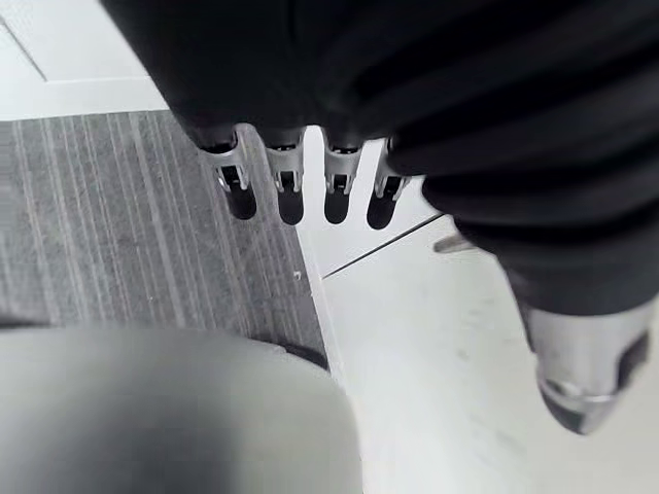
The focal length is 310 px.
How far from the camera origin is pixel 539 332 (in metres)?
0.083

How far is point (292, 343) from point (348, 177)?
52.9cm

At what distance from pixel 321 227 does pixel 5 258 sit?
53.0 centimetres

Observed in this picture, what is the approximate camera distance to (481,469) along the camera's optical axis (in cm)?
26.9

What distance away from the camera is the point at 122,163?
591mm

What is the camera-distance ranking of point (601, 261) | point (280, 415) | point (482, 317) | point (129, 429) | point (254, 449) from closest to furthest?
point (601, 261) < point (129, 429) < point (254, 449) < point (280, 415) < point (482, 317)

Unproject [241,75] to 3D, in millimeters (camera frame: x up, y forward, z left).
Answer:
(39, 68, 21)

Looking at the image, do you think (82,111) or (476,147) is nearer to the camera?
(476,147)

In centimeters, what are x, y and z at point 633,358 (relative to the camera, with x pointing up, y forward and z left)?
(-2.8, 8.3, -8.0)

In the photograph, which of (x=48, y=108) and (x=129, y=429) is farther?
(x=48, y=108)

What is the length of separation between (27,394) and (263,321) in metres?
0.528

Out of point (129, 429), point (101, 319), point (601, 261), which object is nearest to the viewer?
point (601, 261)

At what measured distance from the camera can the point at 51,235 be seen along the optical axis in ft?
1.762

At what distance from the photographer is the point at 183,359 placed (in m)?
0.133

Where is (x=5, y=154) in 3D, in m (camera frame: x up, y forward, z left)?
(0.174, 0.532, 0.578)

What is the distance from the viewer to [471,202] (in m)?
0.067

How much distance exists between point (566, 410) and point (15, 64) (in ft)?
2.429

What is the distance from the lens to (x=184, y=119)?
0.089 m

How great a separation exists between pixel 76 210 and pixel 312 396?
0.601 meters

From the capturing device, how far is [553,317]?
2.95 inches

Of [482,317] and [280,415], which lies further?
[482,317]

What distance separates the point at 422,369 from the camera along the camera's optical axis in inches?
12.49

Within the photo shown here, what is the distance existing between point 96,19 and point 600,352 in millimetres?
626
